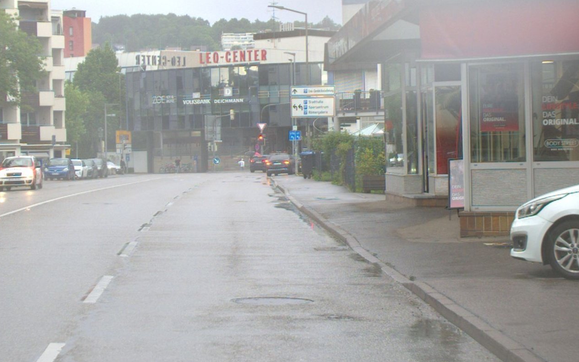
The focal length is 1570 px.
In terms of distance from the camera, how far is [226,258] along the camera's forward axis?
20.7 meters

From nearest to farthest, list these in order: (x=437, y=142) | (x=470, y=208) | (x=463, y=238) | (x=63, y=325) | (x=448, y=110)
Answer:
(x=63, y=325) → (x=463, y=238) → (x=470, y=208) → (x=448, y=110) → (x=437, y=142)

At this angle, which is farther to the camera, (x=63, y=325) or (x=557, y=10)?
(x=557, y=10)

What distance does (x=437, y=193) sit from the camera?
3274 centimetres

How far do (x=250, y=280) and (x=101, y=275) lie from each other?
1776mm

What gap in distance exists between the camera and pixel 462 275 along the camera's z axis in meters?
17.6

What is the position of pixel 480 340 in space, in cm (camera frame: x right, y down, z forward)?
(145, 121, 1204)

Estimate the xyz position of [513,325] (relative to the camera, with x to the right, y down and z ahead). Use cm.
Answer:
(175, 112, 1236)

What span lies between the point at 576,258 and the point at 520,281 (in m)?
0.81

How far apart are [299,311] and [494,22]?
8318 millimetres

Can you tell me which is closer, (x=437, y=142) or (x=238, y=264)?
(x=238, y=264)

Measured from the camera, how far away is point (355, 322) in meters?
13.5

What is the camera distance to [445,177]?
102 feet

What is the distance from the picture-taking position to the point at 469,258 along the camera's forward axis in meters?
19.7

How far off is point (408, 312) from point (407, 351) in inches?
103

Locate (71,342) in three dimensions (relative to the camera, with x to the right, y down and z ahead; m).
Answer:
(-1.69, 1.24, 12.16)

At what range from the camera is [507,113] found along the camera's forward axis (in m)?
22.7

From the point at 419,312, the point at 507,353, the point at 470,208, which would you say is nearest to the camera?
the point at 507,353

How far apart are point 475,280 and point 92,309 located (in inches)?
174

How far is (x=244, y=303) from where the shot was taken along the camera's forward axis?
15.1 meters

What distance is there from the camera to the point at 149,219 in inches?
1233

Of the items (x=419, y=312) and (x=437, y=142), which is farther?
(x=437, y=142)

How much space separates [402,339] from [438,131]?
20732mm
